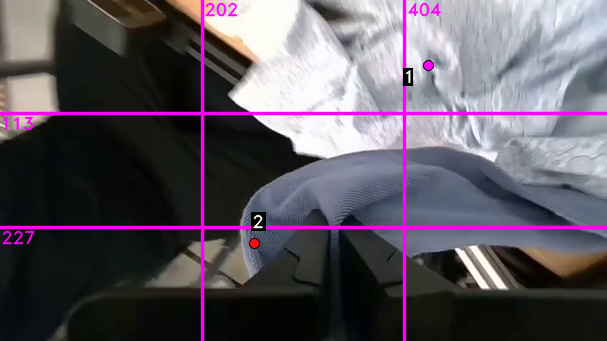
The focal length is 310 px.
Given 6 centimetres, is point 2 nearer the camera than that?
No
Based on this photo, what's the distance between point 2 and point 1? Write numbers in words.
Seventeen centimetres
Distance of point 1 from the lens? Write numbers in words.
Twenty centimetres
